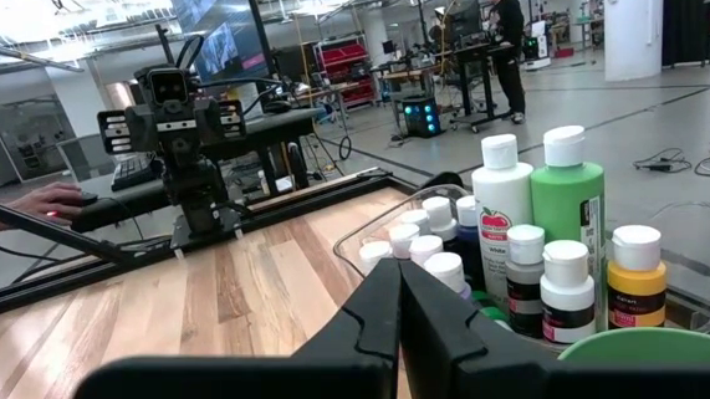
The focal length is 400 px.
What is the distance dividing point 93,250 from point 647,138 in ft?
12.796

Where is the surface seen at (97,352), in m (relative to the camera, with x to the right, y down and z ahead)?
(-0.305, 0.181, 0.478)

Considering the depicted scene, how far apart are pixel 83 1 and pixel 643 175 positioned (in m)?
5.657

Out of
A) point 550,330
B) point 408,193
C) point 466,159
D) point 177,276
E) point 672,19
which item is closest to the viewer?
point 550,330

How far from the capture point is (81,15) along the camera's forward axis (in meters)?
4.591

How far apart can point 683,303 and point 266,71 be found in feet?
3.121

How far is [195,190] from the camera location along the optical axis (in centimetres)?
71.9

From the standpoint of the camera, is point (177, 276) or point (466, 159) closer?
point (177, 276)

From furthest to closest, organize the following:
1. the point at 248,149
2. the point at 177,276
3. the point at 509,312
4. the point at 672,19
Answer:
the point at 672,19 > the point at 248,149 > the point at 177,276 > the point at 509,312

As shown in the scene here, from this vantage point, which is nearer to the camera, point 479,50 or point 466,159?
point 466,159

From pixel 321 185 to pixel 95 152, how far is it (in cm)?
465.9

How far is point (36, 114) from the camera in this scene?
476.5cm

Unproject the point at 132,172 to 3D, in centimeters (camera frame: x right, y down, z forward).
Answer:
(-66.0, -8.1, 121.3)

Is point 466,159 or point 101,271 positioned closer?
point 101,271

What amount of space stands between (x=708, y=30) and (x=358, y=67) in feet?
14.013

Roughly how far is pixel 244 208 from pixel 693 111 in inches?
179.05

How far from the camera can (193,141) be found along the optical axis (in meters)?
0.578

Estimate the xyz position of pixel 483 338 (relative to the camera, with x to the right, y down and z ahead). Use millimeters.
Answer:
(20, 22, 64)

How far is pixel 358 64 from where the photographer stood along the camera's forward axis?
212.52 inches

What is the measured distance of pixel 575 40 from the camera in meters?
5.883

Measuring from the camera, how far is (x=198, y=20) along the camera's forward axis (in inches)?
52.01

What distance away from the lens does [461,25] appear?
4.507 metres

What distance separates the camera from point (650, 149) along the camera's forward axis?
9.927 ft
